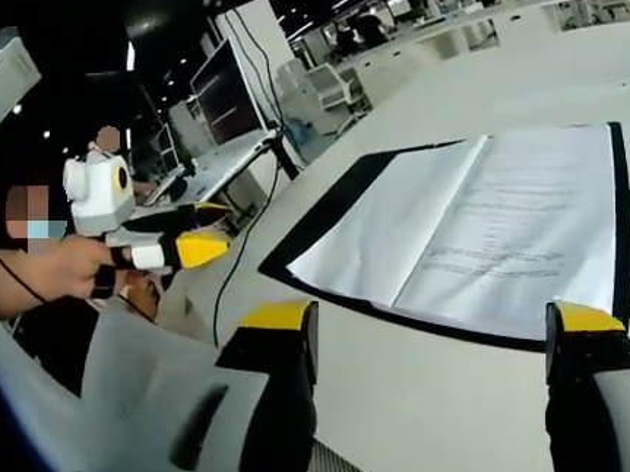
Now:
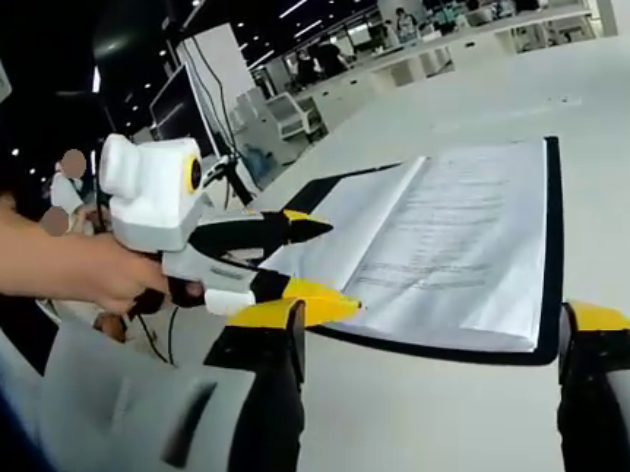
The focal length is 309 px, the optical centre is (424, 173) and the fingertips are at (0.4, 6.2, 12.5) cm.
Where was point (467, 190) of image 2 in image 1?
[534, 174]
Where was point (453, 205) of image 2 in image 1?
[522, 189]
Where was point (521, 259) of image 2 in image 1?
[594, 249]
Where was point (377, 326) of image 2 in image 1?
[452, 315]
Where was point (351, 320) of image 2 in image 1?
[423, 308]
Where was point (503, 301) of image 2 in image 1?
[580, 291]
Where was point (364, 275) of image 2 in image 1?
[433, 260]
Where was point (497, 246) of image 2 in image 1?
[570, 234]
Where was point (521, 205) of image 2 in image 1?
[590, 192]
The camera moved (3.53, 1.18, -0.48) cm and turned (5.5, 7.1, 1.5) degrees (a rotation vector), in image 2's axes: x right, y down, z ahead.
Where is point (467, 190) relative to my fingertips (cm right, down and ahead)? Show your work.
In image 1: (534, 174)
Lens distortion: too large to triangulate
Estimated depth ≈ 35.7 cm
Right of the camera = (x − centre x) × depth ÷ focal length = (467 − 424) × 35.7 ÷ 309 = 5.0 cm
Down from the camera = (y − centre y) × depth ÷ focal length = (190 − 173) × 35.7 ÷ 309 = 2.0 cm
Offset = (right, down, depth) − fingertips = (5.0, 2.0, 35.7) − (0.4, 6.2, 12.5) = (4.6, -4.2, 23.2) cm
Between the fingers? no
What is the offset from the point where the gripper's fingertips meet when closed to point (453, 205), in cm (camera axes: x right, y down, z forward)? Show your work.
In image 1: (522, 189)
Lens distortion: too large to triangulate
Estimated depth ≈ 34.1 cm
Right of the camera = (x − centre x) × depth ÷ focal length = (453 − 424) × 34.1 ÷ 309 = 3.2 cm
Down from the camera = (y − centre y) × depth ÷ focal length = (205 − 173) × 34.1 ÷ 309 = 3.5 cm
Offset = (right, down, depth) − fingertips = (3.2, 3.5, 34.1) − (0.4, 6.2, 12.5) = (2.8, -2.7, 21.6) cm
Between the fingers? no
